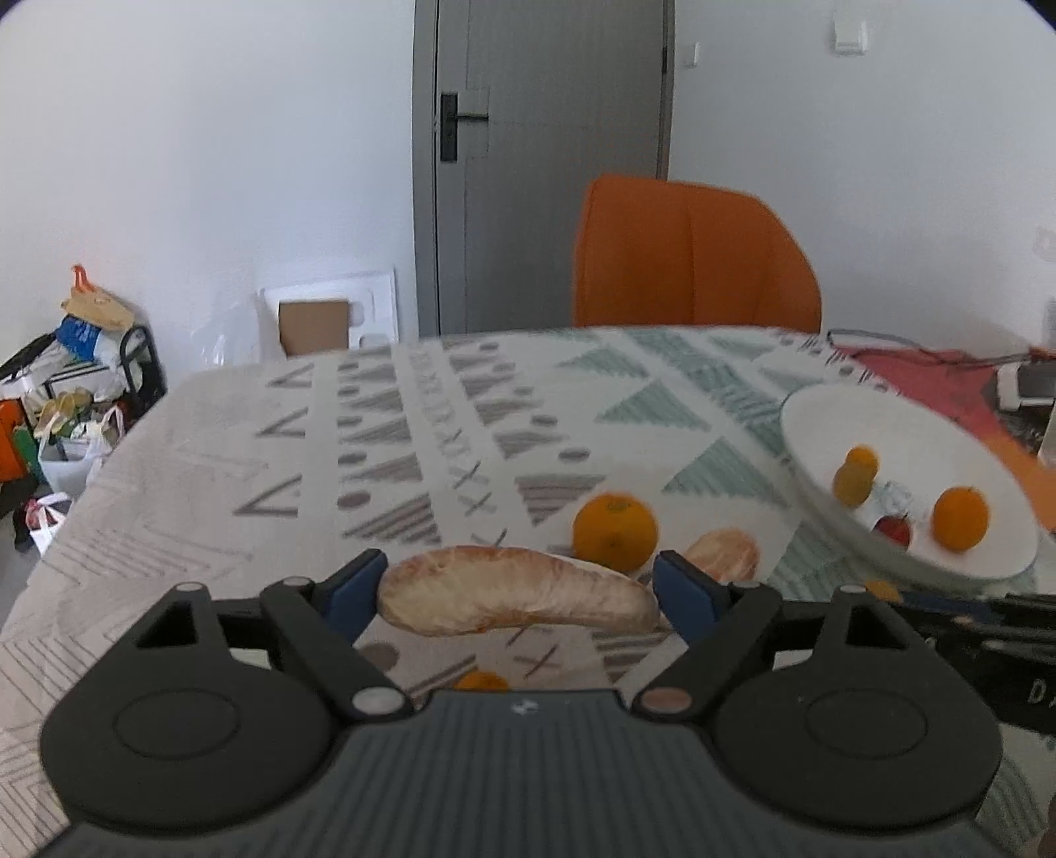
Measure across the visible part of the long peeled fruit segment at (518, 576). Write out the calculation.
Physical size ≈ 2.1 cm
Edge pixels: (518, 548), (520, 627)
Size in the image = √((520 − 518)² + (627 − 548)²) = 79 px
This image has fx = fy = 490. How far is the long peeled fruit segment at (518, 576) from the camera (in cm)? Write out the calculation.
Depth = focal length × physical size / size in the image = 490 × 2.1 / 79 = 13.0 cm
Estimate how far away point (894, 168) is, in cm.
67.3
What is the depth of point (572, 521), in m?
0.25
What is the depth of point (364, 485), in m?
0.26
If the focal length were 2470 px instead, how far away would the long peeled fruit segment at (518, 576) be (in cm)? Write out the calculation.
Depth = focal length × physical size / size in the image = 2470 × 2.1 / 79 = 65.7 cm
